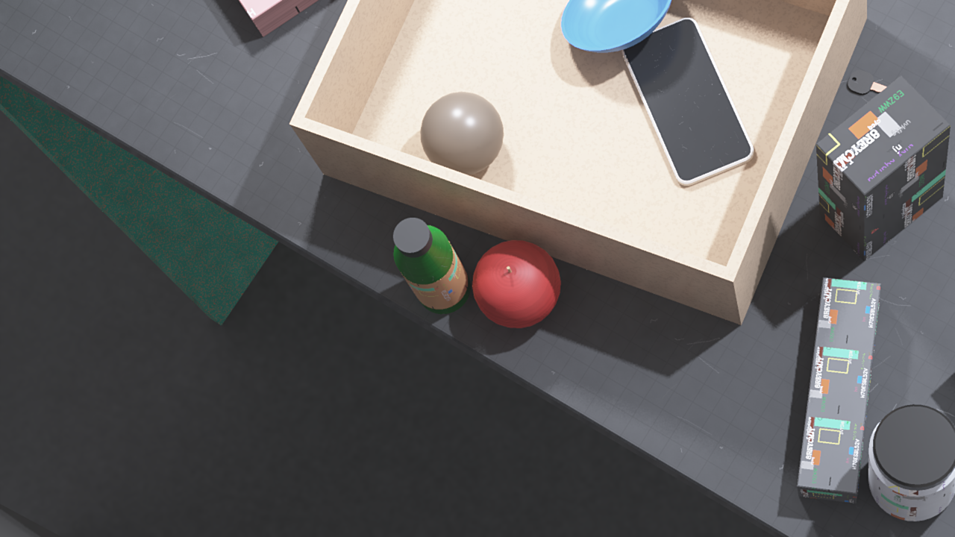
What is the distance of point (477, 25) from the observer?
1898 millimetres

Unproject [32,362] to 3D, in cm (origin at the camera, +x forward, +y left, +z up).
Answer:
(286.2, 60.7, -12.9)

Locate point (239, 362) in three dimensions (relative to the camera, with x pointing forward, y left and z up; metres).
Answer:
(2.811, 0.319, -0.125)

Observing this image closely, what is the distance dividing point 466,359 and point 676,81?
0.98m

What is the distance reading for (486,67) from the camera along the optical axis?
74.15 inches

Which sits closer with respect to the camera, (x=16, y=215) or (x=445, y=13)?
(x=445, y=13)

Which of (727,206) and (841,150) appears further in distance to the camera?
(727,206)

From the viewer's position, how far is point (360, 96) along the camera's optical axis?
73.77 inches

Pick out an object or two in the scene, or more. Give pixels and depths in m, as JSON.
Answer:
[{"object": "bowl", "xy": [611, 22], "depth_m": 1.865}, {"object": "jar", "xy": [912, 462], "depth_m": 1.588}]

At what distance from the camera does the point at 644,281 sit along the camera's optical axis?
1769 millimetres

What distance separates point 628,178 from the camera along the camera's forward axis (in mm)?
1827

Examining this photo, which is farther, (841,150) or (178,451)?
(178,451)

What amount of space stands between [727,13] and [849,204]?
26.3 centimetres

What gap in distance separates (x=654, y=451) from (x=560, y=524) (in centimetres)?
93.3

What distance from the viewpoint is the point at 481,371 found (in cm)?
274.8

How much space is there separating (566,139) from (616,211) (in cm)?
8.2

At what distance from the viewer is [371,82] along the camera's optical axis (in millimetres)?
1886

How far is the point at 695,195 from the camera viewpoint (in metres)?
1.81
